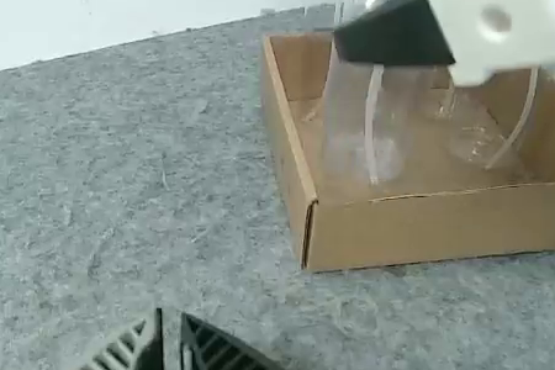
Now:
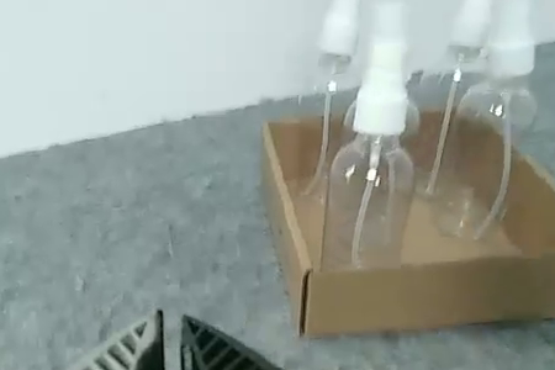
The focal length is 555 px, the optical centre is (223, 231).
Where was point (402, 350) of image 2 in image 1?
[408, 284]
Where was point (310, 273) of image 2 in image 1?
[314, 204]
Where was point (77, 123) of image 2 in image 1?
[59, 38]
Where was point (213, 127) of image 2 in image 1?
[208, 42]
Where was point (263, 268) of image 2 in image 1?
[262, 197]
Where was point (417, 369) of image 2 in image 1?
[423, 304]
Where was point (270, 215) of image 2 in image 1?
[270, 140]
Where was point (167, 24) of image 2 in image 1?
out of view
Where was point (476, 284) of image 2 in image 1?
[491, 216]
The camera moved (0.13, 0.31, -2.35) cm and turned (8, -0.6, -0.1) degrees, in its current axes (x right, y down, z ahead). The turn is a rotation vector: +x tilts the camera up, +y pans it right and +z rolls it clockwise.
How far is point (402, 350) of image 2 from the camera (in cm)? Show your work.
Match in image 1: (408, 284)
Lens distortion: small
With the camera's turn undone = (408, 284) rotated by (-8, 0.6, 0.1) degrees = (419, 364)
Shift in x = 419 - 402 = 17 px
Pixels from centre = 419 - 223 = 196 px
Depth = (focal length * move right - pixels from centre * move ahead) / shift = (555 * 0.13 - 196 * (-2.35)) / 17 = (72.15 - (-460.6)) / 17 = 532.75 / 17 = 31.3 cm
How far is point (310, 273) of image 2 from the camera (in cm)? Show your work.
Match in image 1: (314, 204)
Lens distortion: small
With the camera's turn undone = (314, 204) rotated by (-8, 0.6, 0.1) degrees = (320, 282)
Shift in x = 320 - 310 = 10 px
Pixels from centre = 320 - 223 = 97 px
Depth = (focal length * move right - pixels from centre * move ahead) / shift = (555 * 0.13 - 97 * (-2.35)) / 10 = (72.15 - (-227.95)) / 10 = 300.1 / 10 = 30.0 cm
